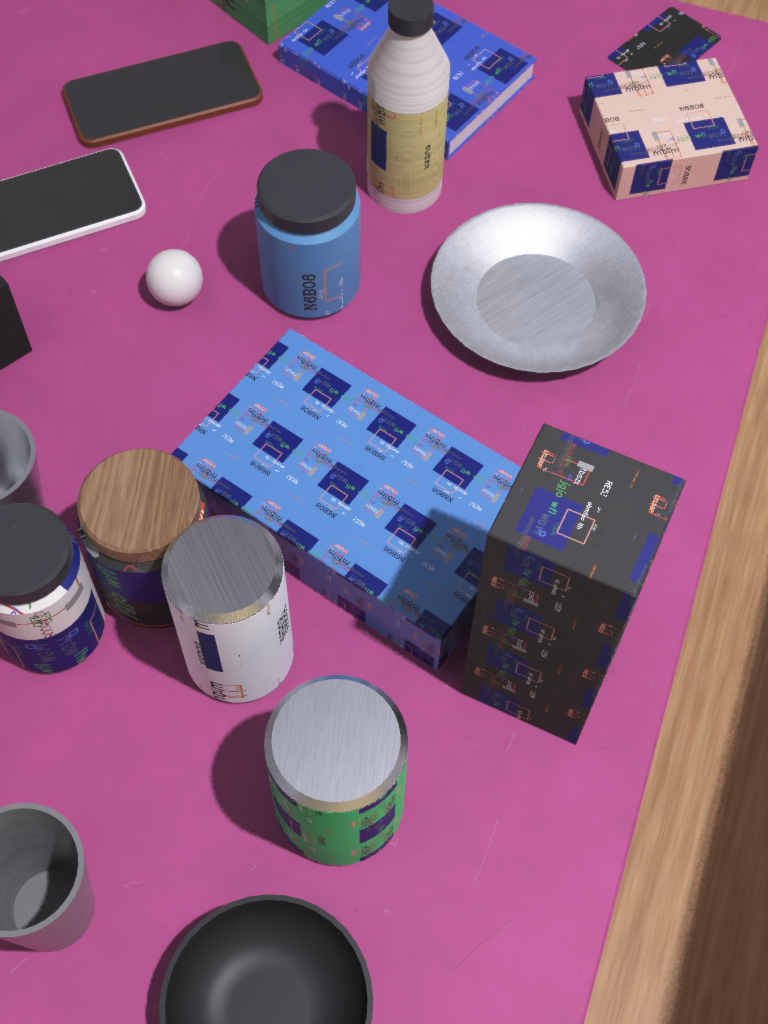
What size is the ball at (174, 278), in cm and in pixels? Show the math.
Physical span ≈ 3.9 cm
Edges: (174, 249), (174, 305)
Span in the image = 305 - 249 = 56 px
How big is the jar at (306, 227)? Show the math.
Physical span ≈ 11.6 cm
Edges: (305, 149), (309, 317)
Span in the image = √((309 - 305)² + (317 - 149)²) = 168 px
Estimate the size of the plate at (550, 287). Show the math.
Physical span ≈ 15.1 cm
Edges: (431, 287), (645, 287)
Span in the image = 645 - 431 = 214 px
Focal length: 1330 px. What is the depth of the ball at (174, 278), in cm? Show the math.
Distance from the camera = focal length · physical span / span in the image = 1330 · 3.9 / 56 = 92.6 cm
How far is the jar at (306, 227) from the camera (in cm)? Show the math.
Distance from the camera = focal length · physical span / span in the image = 1330 · 11.6 / 168 = 91.8 cm
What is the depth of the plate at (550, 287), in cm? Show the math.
Distance from the camera = focal length · physical span / span in the image = 1330 · 15.1 / 214 = 93.8 cm
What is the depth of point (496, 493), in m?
0.825
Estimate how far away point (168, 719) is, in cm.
80.0
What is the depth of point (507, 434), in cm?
90.4
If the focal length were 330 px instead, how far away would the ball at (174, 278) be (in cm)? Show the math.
Distance from the camera = focal length · physical span / span in the image = 330 · 3.9 / 56 = 23.0 cm
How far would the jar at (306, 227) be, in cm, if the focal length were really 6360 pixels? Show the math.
Distance from the camera = focal length · physical span / span in the image = 6360 · 11.6 / 168 = 439.1 cm
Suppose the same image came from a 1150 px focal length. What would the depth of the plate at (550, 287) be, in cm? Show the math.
Distance from the camera = focal length · physical span / span in the image = 1150 · 15.1 / 214 = 81.1 cm
